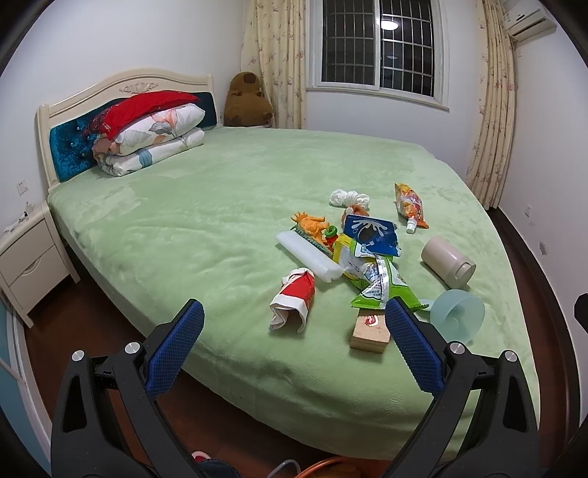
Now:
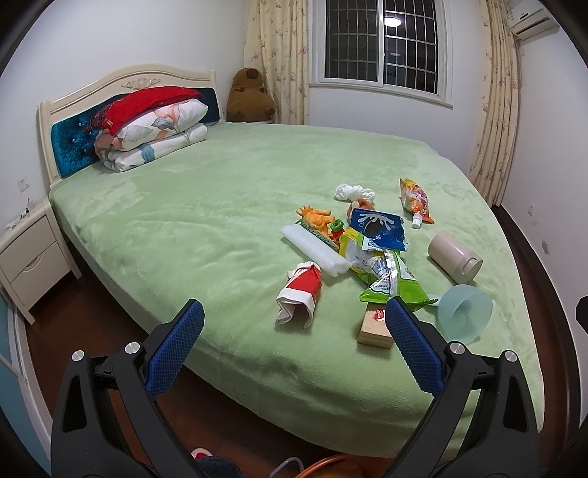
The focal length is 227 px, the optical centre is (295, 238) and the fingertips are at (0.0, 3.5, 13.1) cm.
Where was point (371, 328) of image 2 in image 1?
[362, 334]
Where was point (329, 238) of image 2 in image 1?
[323, 244]
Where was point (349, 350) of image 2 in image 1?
[341, 354]
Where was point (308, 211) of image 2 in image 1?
[302, 217]
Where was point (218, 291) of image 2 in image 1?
[215, 296]
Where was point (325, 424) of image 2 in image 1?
[321, 426]
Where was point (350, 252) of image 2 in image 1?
[343, 258]
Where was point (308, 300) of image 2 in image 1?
[300, 306]
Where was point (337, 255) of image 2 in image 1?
[331, 261]
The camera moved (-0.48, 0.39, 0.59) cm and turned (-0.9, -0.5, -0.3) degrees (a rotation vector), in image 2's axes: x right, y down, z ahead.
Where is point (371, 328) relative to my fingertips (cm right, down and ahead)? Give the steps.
Same point in image 1: (362, 334)
Lens distortion: too large to triangulate
Depth by eye ≈ 17.9 cm
Right of the camera ≈ 6.7 cm
Down from the camera ≈ 7.9 cm
From the fingertips = (right, down, depth) − fingertips = (6.7, 7.9, 17.9) − (0.0, 3.5, 13.1) = (6.7, 4.4, 4.8) cm
Would closing now pinch that exact spot? no
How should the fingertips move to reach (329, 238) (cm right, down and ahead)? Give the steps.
Same point in image 1: (323, 244)
Lens distortion: small
Without the rotation = (323, 244) rotated by (0.9, 0.5, 0.3) degrees = (325, 241)
Shift in x = 325 − 329 = -4 px, too small to triangulate
Depth by eye ≈ 32.3 cm
Right of the camera = (x − centre x) × depth / focal length = (329 − 295) × 32.3 / 227 = 4.8 cm
Down from the camera = (y − centre y) × depth / focal length = (238 − 238) × 32.3 / 227 = 0.0 cm
From the fingertips = (right, down, depth) − fingertips = (4.8, 0.0, 32.3) − (0.0, 3.5, 13.1) = (4.8, -3.5, 19.2) cm
Would closing now pinch that exact spot? no
